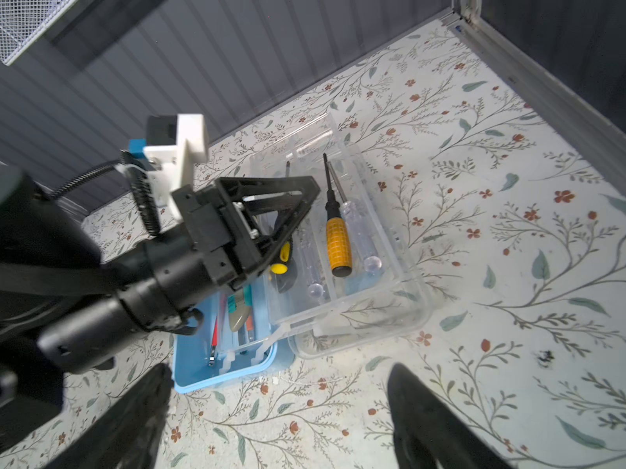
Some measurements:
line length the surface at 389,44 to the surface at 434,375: 0.586m
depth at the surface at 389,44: 0.573m
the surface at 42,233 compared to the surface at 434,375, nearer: The surface at 42,233
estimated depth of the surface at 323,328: 0.356m
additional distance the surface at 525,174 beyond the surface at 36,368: 0.214m
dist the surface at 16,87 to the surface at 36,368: 0.738m
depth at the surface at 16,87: 0.508m
